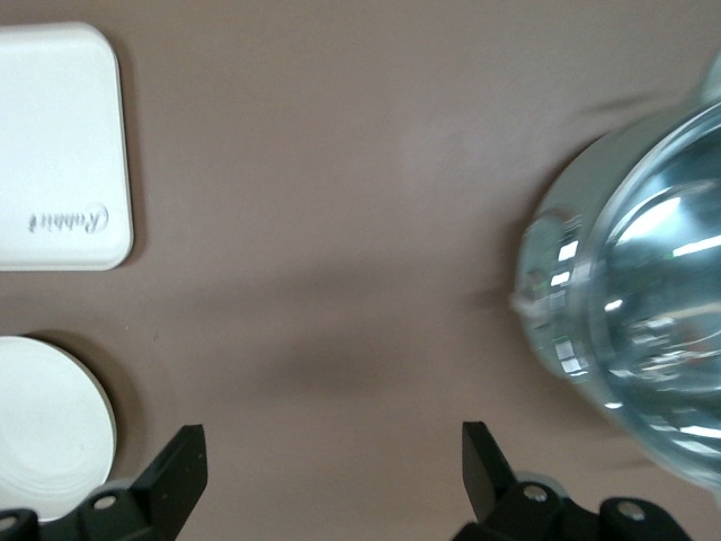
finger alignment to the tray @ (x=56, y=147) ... 28.1 cm to the left, then 15.0 cm up.
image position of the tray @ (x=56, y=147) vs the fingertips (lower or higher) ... Higher.
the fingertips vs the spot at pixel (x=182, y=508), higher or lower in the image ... Higher.
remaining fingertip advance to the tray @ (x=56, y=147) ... 27.3 cm.
